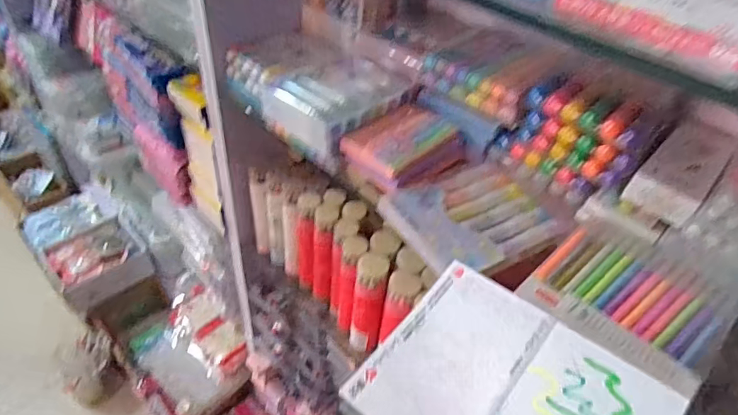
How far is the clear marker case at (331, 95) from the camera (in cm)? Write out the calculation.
Opposite edges: (226, 55), (413, 85)
Real span ≈ 23.8 cm
Span in the image = √((413 - 226)² + (85 - 55)²) = 189 px
Focal length ≈ 490 px
Depth = focal length × real span / span in the image = 490 × 23.8 / 189 = 61.7 cm
